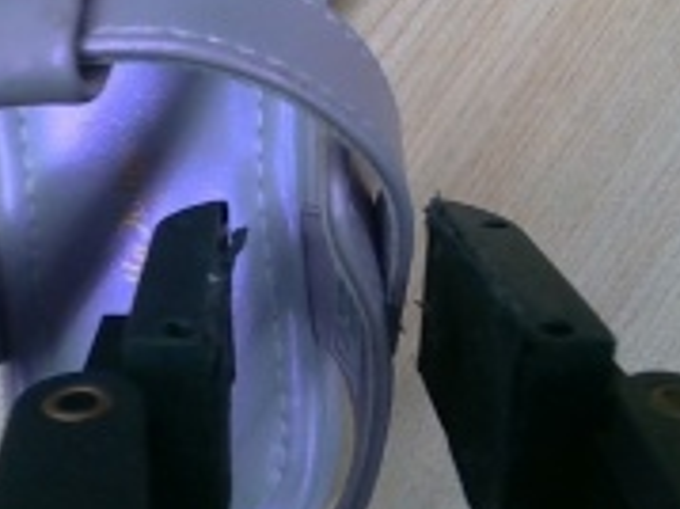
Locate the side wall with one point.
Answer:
(370, 226)

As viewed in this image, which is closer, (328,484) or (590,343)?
(590,343)

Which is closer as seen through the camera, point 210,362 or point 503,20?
point 210,362

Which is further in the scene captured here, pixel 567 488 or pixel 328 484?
pixel 328 484

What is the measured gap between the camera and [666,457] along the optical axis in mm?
68

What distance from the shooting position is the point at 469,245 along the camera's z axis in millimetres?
93

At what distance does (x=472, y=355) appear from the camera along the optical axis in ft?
0.29

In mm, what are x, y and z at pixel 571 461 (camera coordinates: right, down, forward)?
(21, 19, 80)

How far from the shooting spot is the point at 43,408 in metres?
0.07

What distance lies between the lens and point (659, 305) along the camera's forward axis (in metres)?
0.14

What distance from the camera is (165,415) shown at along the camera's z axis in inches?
2.89

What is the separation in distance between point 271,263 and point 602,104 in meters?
0.06

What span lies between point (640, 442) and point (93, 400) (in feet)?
0.15

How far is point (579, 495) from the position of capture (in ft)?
0.27

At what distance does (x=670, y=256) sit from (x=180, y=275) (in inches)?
3.66

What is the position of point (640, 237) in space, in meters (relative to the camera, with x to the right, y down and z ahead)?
(0.049, -0.003, 0.144)

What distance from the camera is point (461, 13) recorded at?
139 millimetres

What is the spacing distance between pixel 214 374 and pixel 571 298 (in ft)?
0.12
